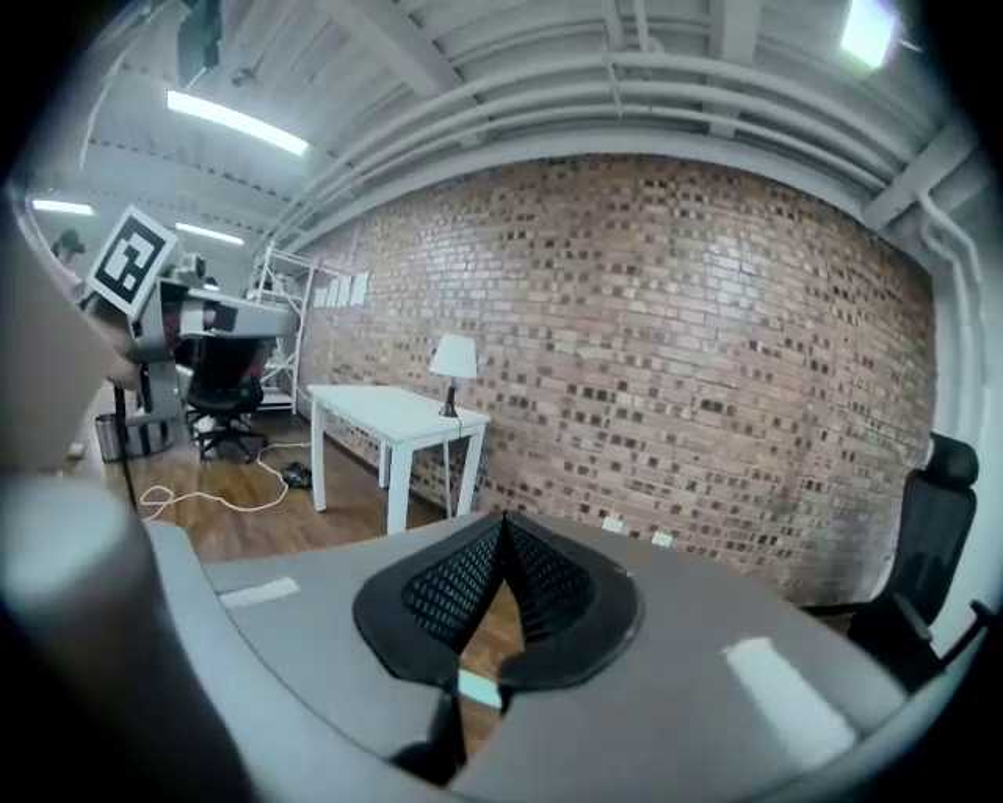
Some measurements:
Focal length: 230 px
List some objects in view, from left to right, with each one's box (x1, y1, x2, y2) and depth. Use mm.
1. white paper sheet: [349, 271, 370, 306], 1797 mm
2. white table lamp: [429, 334, 476, 417], 1005 mm

